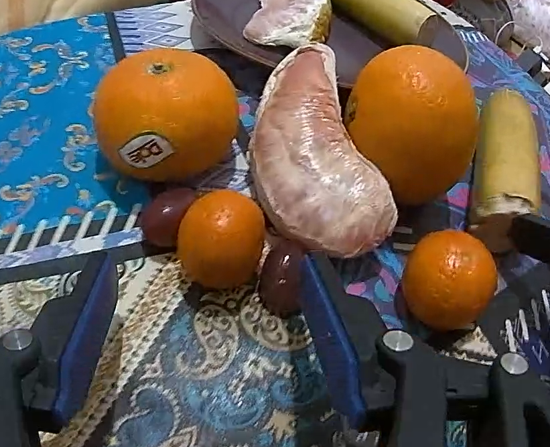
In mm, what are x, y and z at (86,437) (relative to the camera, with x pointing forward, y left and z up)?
(106, 54, -69)

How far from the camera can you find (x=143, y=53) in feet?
0.510

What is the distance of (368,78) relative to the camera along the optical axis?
0.515 ft

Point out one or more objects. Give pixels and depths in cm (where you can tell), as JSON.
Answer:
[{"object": "peeled pomelo segment", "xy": [316, 160], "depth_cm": 15.6}, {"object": "brown plate", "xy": [222, 19]}]

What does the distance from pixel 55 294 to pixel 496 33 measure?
0.869 meters

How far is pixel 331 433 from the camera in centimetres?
12.1

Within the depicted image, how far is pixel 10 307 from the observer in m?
0.126

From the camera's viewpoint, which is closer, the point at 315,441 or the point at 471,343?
the point at 315,441

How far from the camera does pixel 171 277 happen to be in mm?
147

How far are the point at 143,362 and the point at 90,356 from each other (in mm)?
42

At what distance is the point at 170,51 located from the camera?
160 mm

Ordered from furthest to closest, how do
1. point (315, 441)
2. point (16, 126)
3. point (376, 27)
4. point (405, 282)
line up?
point (376, 27)
point (16, 126)
point (405, 282)
point (315, 441)

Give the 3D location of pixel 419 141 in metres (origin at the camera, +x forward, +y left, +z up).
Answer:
(0.143, -0.054, 0.028)

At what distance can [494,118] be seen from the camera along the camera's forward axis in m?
0.191

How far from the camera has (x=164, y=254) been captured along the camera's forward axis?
5.98 inches

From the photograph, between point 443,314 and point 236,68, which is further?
point 236,68

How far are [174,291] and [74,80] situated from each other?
0.145 m

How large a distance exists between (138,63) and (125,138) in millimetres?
34
